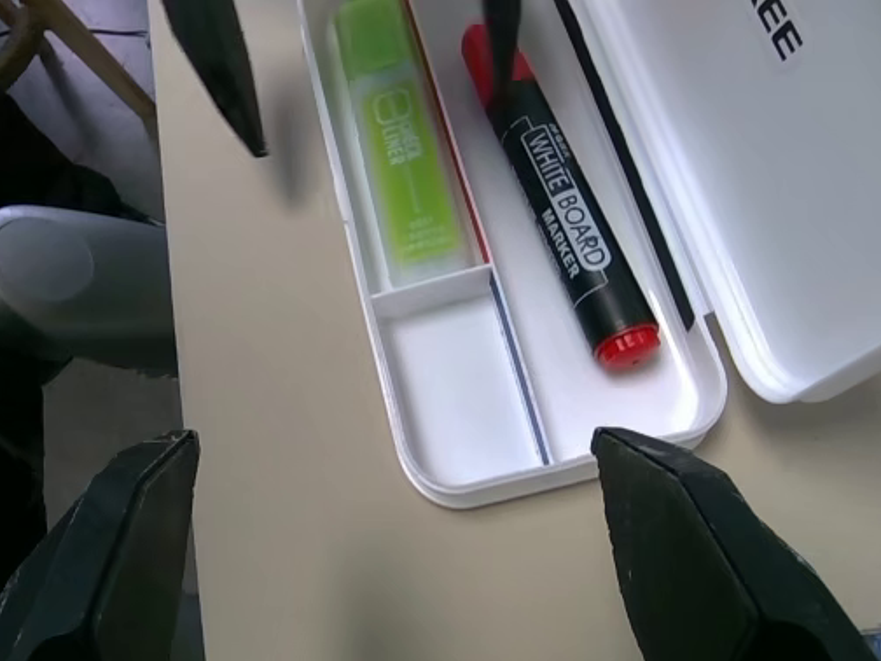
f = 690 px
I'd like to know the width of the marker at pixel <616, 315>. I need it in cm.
1.6 cm.
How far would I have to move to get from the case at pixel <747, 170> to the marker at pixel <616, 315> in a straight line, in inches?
1.8 in.
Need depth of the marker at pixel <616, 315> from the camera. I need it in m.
0.183 m.
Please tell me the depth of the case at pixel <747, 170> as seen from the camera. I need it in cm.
16.6 cm.
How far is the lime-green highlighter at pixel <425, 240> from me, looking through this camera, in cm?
20.6 cm.
